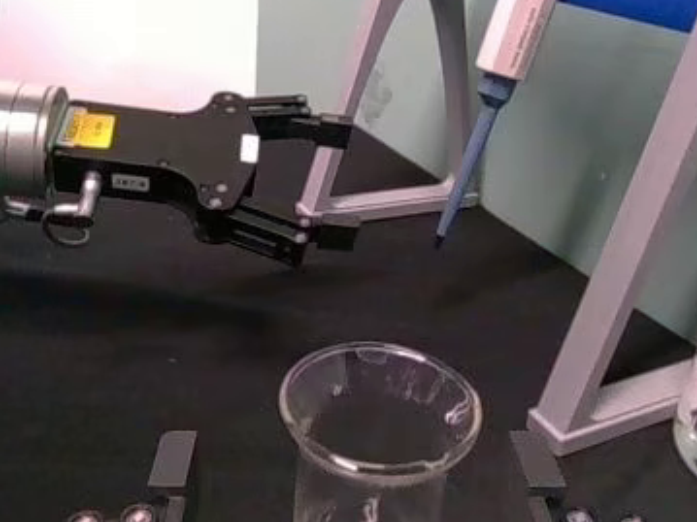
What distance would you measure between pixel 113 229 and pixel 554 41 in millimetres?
358

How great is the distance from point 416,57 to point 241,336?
39.6 centimetres

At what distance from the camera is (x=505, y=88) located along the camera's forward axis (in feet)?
1.361

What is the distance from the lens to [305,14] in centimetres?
93.9

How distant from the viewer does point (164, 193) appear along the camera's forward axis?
1.195 ft

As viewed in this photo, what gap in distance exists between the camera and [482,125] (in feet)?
1.402

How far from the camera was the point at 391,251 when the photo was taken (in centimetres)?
57.6

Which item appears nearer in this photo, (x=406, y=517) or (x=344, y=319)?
(x=406, y=517)

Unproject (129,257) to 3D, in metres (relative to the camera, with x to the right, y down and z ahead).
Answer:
(-0.152, -0.003, 0.526)

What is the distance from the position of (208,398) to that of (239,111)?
0.489ft

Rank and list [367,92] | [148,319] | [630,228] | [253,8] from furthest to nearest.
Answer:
[253,8] > [367,92] > [148,319] > [630,228]

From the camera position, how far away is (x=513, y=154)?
62.9 cm

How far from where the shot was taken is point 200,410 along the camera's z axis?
15.33 inches

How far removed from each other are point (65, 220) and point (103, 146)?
0.040m

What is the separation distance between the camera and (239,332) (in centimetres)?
45.6

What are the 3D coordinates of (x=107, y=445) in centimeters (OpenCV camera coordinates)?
(-11.3, 8.6, 36.0)

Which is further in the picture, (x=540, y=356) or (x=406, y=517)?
(x=540, y=356)

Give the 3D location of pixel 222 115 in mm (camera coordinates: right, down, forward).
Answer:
(-64, -74, 382)

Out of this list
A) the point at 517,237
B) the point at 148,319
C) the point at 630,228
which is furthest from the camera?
the point at 517,237

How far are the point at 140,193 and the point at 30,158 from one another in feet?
0.173

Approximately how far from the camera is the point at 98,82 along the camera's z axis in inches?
40.98

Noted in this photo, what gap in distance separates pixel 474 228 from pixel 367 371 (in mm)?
455

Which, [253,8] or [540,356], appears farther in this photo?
[253,8]
